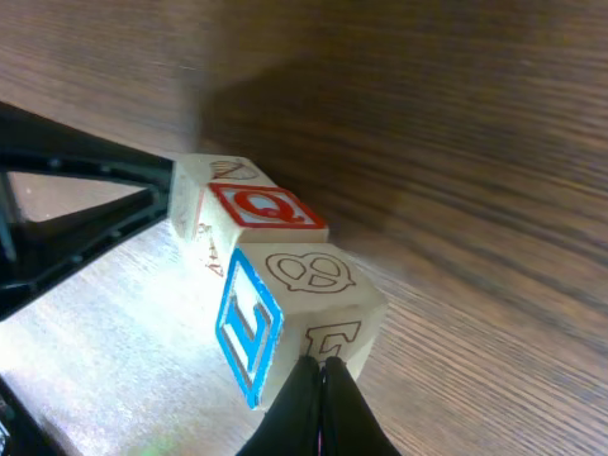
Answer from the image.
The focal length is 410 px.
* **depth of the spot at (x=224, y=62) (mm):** 165
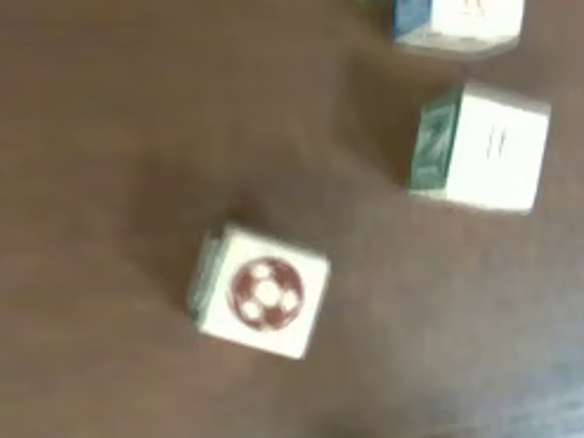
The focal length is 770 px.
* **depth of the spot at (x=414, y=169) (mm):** 259
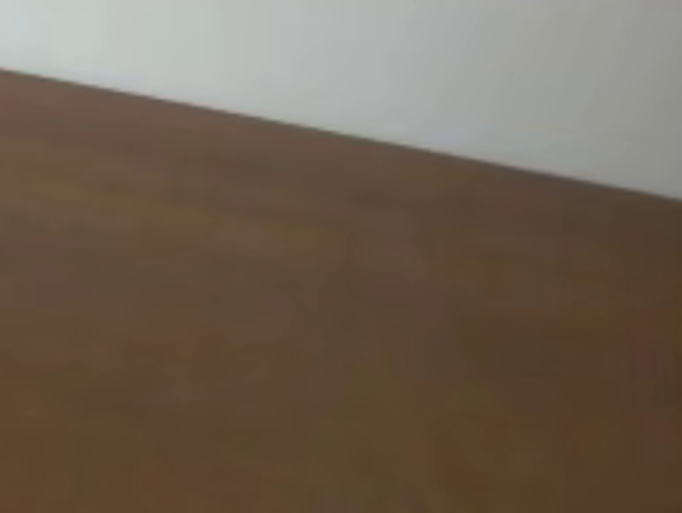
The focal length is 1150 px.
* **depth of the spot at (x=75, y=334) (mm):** 423
